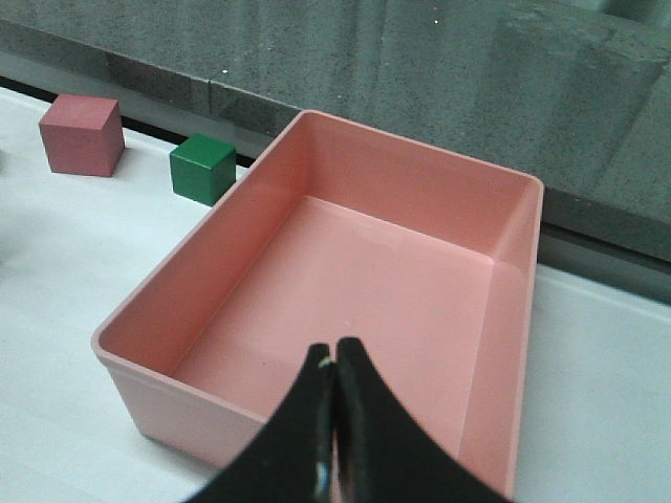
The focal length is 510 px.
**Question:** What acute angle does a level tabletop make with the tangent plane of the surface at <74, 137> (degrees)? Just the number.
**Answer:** 89

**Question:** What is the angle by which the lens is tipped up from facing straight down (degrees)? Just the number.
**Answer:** 47

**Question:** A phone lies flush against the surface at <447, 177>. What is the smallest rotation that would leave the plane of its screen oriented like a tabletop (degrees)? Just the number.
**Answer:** 88

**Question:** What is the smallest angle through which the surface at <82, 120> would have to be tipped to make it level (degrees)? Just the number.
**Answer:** 3

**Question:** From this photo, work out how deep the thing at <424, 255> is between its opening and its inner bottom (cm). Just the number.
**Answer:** 9.4

